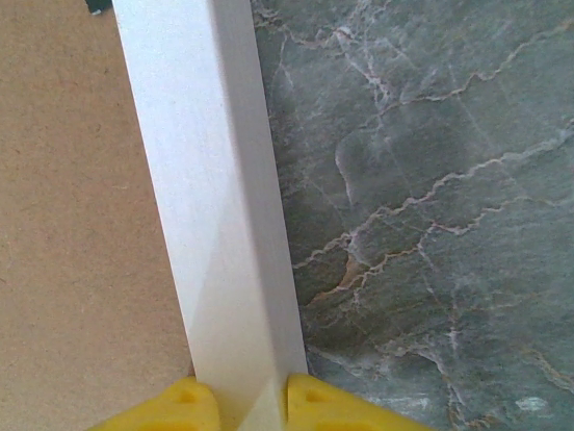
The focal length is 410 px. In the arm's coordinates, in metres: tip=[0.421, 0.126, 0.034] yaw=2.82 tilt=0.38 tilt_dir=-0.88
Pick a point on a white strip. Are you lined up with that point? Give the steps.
White strip: at (189, 47)
Going straight down, the gripper lands at: (259, 397)
Error right in the image ≈ -0.012 m
Error up in the image ≈ 0.073 m
Image right, in the arm's axes = (cos(yaw), sin(yaw)) = (cos(2.82), sin(2.82)) = (-0.949, 0.316)
Image up, in the arm's axes = (-sin(yaw), cos(yaw)) = (-0.316, -0.949)
Move = error right × image right + error up × image up = -0.012 × (-0.949, 0.316) + 0.073 × (-0.316, -0.949) = (-0.012, -0.073) m
Target = tip + move = (0.421, 0.126) + (-0.012, -0.073) = (0.409, 0.053) m
Distance to move = √((-0.012)² + (-0.073)²) = 0.074 m
Lined up (within 0.02 m)? 0.074 ≥ 0.02, so no
